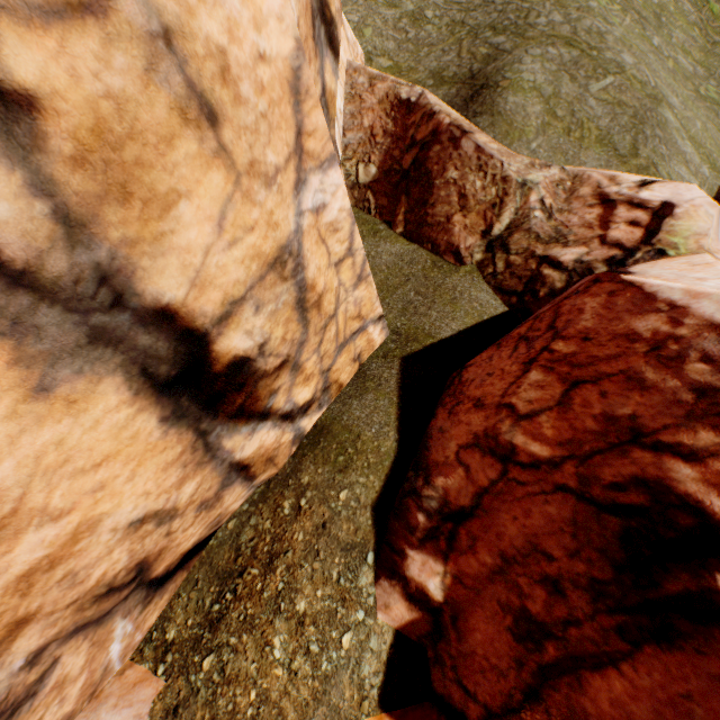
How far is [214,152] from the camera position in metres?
3.49

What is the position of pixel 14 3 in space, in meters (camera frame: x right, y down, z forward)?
(-2.07, -2.13, 2.15)

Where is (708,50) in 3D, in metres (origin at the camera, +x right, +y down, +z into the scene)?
(18.01, -16.03, 18.62)

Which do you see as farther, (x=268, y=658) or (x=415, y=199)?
(x=415, y=199)

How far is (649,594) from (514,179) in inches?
382

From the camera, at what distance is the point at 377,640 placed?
5.67 meters

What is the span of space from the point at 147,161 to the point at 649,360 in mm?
6487

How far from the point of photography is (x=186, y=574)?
667 centimetres

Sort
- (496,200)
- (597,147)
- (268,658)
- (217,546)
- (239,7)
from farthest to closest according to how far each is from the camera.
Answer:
(597,147) → (496,200) → (217,546) → (268,658) → (239,7)

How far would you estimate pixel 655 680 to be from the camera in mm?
4023

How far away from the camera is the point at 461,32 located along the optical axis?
614 inches

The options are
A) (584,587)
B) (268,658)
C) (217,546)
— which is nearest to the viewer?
(584,587)

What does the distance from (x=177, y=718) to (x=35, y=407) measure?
531 centimetres

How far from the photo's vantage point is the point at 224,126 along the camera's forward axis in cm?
353

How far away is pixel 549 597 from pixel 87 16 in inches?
295

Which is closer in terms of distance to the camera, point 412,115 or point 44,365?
point 44,365

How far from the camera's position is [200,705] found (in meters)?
5.29

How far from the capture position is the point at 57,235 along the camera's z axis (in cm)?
270

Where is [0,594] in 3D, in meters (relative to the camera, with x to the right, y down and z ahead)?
(-3.50, 2.28, 3.51)

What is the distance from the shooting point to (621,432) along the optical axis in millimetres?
4852

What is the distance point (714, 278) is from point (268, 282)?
23.5 feet

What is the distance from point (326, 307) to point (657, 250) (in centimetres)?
774

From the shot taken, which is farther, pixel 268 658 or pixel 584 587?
pixel 268 658
